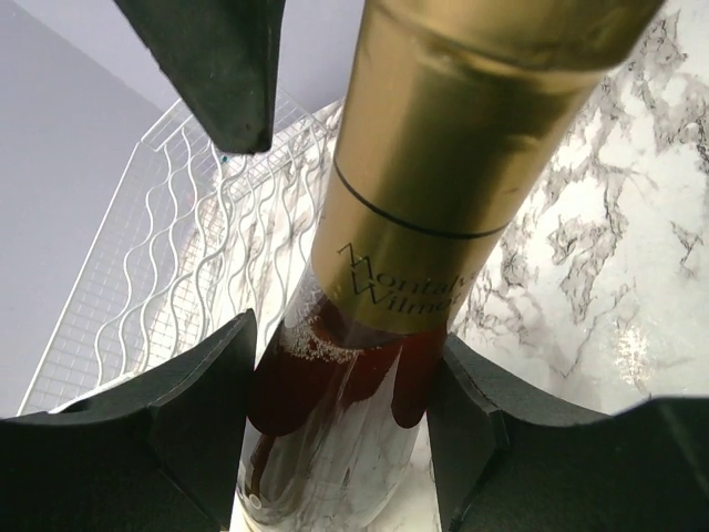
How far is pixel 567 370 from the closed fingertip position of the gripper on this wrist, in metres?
0.155

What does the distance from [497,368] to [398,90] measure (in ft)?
0.212

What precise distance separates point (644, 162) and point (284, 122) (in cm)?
52.0

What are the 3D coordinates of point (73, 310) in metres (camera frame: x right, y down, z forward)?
(-0.375, 0.052, 0.566)

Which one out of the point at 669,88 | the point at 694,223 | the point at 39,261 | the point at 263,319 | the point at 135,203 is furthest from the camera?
the point at 135,203

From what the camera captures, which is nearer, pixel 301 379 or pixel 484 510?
pixel 484 510

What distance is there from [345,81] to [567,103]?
1.933ft

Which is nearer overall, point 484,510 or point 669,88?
point 484,510

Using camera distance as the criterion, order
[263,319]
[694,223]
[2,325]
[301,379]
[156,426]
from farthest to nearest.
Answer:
1. [2,325]
2. [263,319]
3. [694,223]
4. [301,379]
5. [156,426]

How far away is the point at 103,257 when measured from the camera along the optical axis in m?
0.621

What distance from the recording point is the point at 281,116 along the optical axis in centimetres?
66.7

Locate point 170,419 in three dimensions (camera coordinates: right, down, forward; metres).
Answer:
(-0.034, 0.027, 0.078)

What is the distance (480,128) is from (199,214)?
70.2 cm

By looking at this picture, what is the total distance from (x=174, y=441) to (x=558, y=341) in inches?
8.88

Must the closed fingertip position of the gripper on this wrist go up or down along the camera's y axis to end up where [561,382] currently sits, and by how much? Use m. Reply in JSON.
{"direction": "down", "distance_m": 0.043}

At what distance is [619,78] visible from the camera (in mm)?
302

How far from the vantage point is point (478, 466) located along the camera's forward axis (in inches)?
2.89

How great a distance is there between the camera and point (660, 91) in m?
0.276

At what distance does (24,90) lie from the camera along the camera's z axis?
0.585m

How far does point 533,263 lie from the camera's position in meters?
0.282

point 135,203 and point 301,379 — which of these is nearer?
point 301,379

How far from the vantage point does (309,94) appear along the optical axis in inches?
24.81

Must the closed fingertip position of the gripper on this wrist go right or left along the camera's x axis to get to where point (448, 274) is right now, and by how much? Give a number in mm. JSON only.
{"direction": "right", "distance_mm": 23}

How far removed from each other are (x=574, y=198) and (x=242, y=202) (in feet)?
1.541

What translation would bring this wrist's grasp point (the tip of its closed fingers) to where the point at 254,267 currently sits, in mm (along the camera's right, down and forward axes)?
(-118, -23, 374)

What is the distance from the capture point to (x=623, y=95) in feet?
0.962

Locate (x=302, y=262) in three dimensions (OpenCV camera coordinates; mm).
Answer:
(-58, -10, 458)
